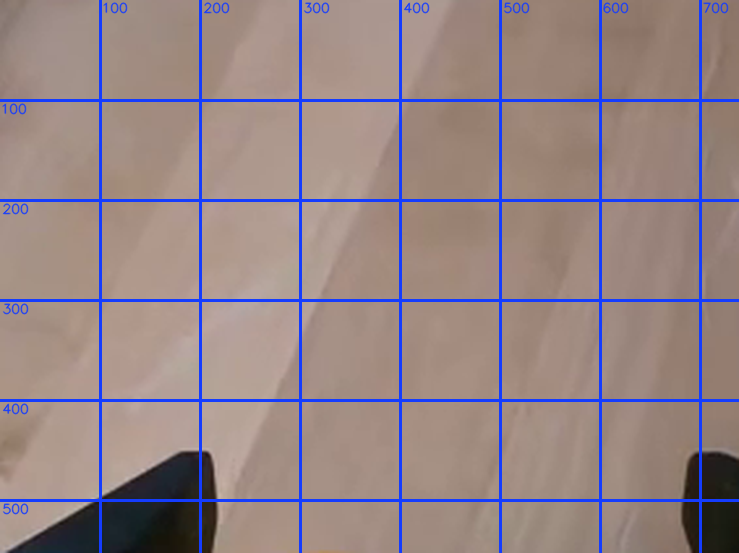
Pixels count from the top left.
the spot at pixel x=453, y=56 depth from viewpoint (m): 0.206
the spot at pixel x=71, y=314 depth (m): 0.190
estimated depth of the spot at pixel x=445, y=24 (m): 0.211
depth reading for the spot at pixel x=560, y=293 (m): 0.175
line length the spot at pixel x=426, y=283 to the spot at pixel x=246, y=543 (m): 0.065
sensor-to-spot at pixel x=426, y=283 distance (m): 0.181
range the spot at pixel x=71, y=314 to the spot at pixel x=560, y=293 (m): 0.107
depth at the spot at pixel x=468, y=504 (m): 0.158
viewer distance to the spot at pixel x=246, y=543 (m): 0.161
